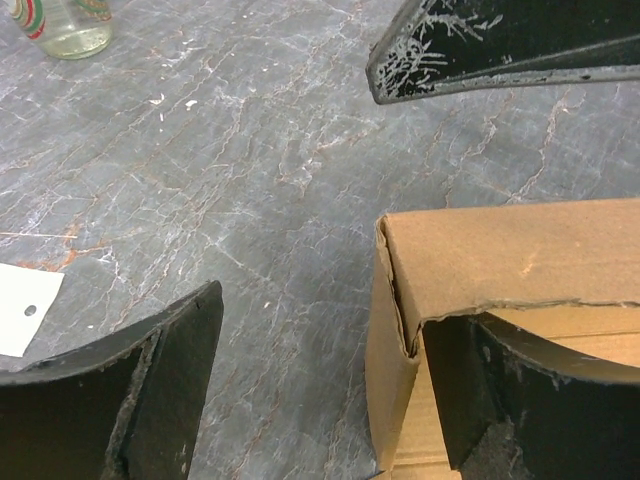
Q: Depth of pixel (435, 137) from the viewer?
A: Close to 0.273 metres.
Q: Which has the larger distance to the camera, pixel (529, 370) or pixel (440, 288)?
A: Looks like pixel (440, 288).
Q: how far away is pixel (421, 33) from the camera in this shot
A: Somewhere near 0.097 metres.
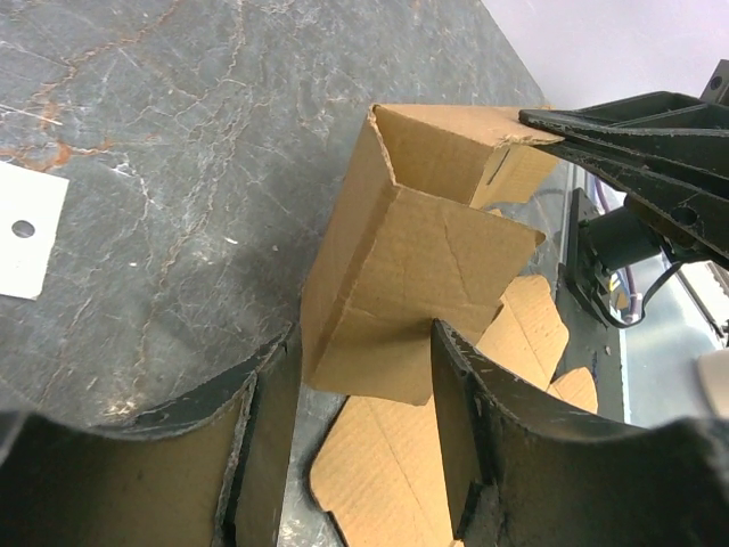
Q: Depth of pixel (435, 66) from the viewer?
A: Close to 0.413 metres.
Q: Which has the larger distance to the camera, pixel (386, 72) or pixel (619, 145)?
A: Looks like pixel (386, 72).
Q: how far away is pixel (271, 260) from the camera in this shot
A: Somewhere near 0.202 metres.
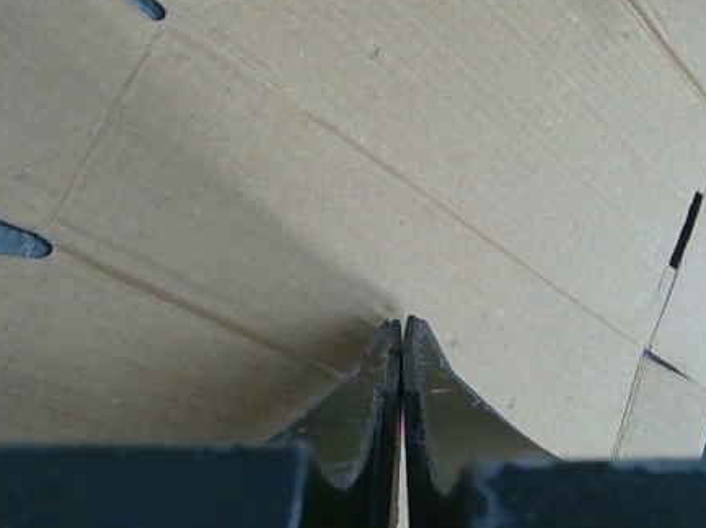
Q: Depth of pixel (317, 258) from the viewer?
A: Close to 0.143 metres.
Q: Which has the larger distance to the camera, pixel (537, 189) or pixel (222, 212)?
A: Looks like pixel (537, 189).
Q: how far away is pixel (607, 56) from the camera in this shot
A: Somewhere near 0.188 metres.
